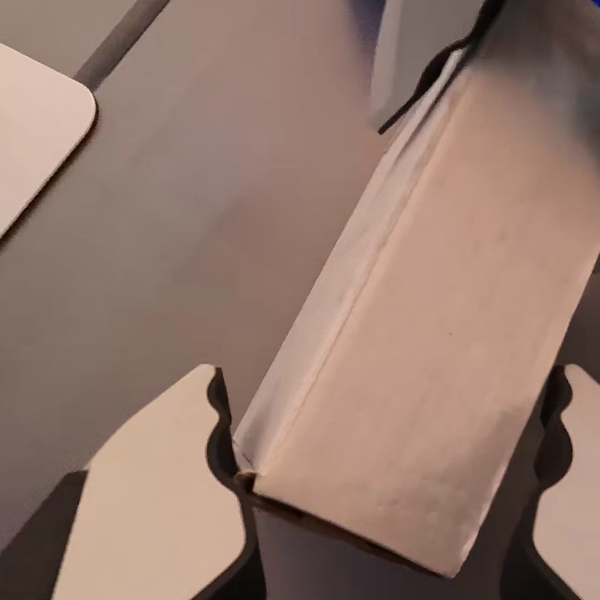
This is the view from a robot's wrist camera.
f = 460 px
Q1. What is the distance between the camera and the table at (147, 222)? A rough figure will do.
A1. 12 inches

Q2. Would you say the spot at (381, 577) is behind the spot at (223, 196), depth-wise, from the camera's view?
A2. no

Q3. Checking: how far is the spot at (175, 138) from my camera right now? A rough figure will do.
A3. 13 inches

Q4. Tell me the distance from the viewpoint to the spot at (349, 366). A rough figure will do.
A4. 4 inches

